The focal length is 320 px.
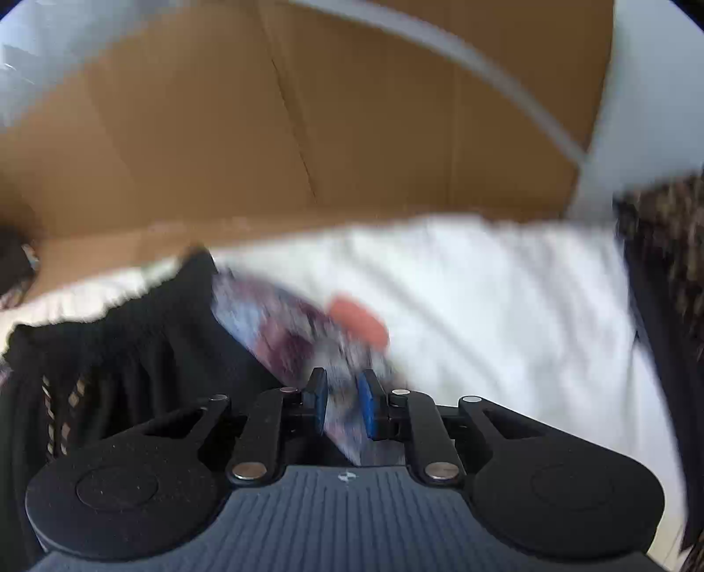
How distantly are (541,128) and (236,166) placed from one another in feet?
0.82

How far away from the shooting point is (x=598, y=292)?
18.8 centimetres

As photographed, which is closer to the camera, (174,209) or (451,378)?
(451,378)

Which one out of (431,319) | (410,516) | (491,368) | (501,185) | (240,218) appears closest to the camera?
(410,516)

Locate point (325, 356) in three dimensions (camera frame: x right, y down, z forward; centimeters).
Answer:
(-1.3, 3.3, 18.6)

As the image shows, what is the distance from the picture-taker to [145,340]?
199 millimetres

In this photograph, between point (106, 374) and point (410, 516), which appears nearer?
point (410, 516)

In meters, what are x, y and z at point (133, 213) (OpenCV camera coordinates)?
(-0.268, -0.106, 0.336)

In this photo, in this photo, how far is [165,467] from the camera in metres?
0.05

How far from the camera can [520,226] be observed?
0.23m

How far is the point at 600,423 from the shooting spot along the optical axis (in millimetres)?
142

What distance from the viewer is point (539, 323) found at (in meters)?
0.18

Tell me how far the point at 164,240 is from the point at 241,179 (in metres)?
0.13

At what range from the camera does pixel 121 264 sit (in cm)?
32.2

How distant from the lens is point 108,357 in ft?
0.62

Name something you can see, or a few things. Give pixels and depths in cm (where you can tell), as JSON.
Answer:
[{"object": "dark speckled garment", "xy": [669, 263]}, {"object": "print panel", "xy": [281, 325], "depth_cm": 19.3}, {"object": "sheet", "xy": [484, 308], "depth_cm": 19.4}, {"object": "cardboard wall", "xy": [307, 131], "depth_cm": 22.4}]

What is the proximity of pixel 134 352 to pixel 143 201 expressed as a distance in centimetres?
21.7

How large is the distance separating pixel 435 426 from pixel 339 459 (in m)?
0.10
